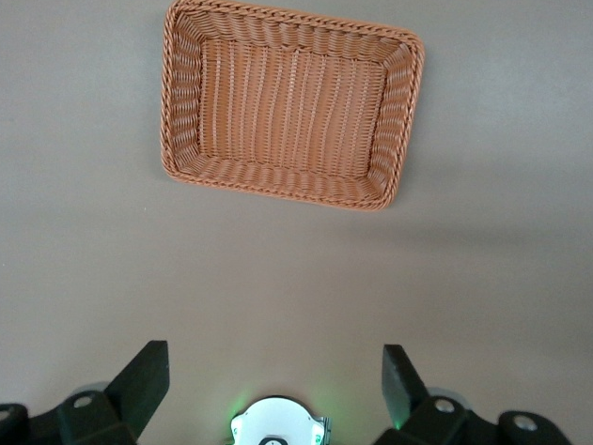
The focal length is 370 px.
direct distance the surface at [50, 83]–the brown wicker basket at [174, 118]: 219 millimeters
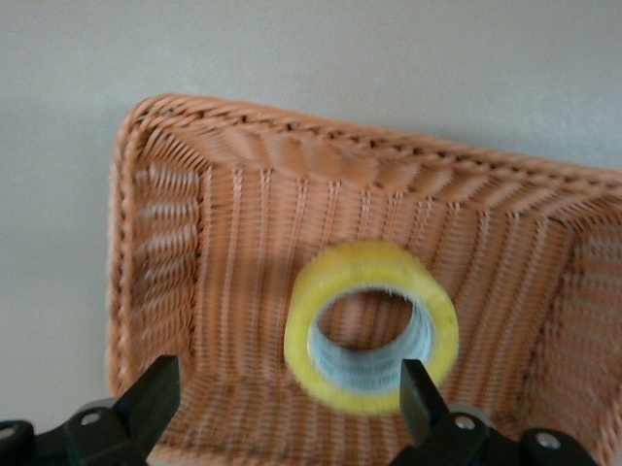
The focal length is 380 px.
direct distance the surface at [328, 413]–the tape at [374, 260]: 145 millimeters
